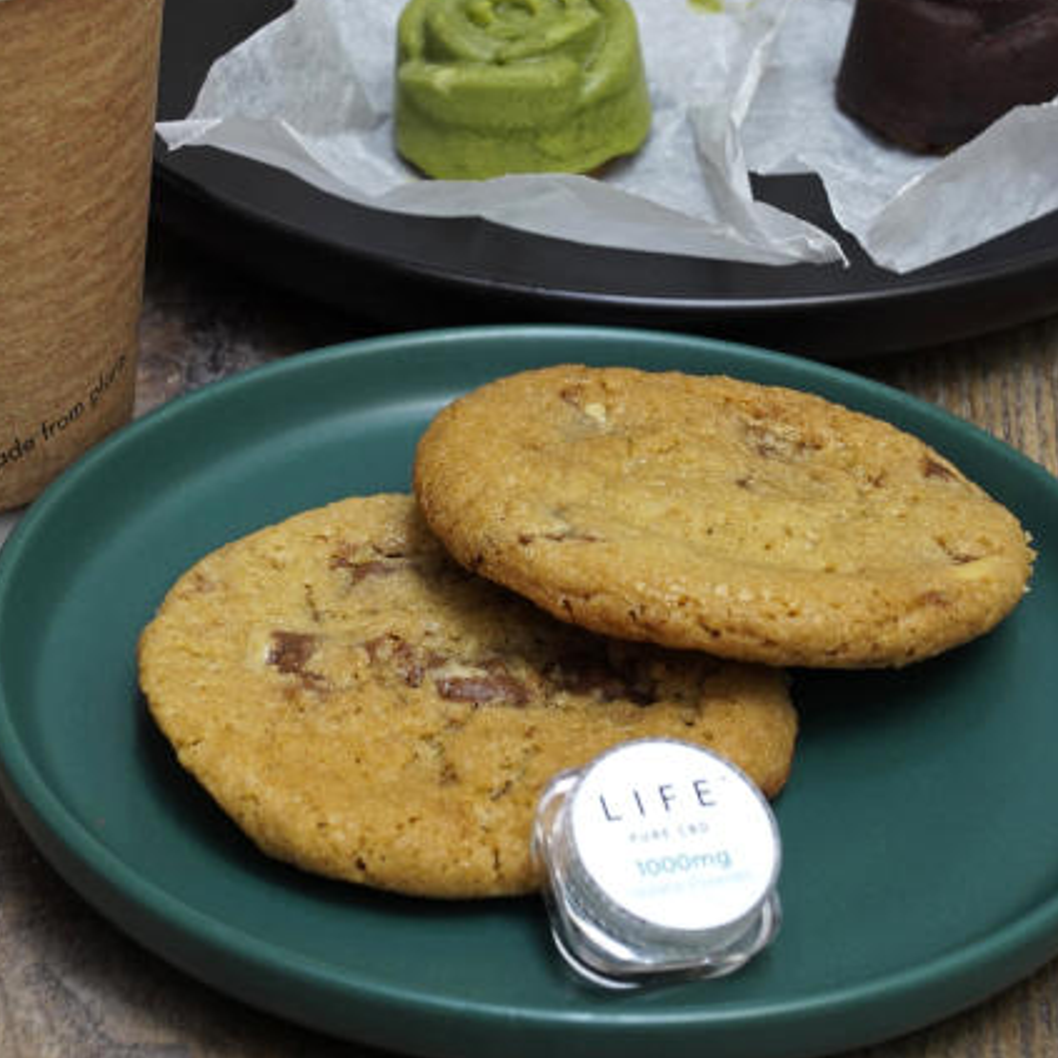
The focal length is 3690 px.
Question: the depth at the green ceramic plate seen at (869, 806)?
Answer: 520 millimeters

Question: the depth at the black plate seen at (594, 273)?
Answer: 616 millimeters

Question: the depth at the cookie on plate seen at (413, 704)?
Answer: 510 millimeters

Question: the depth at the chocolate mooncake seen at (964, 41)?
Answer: 683 millimeters

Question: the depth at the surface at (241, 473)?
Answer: 576 millimeters

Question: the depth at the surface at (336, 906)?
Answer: 500 millimeters

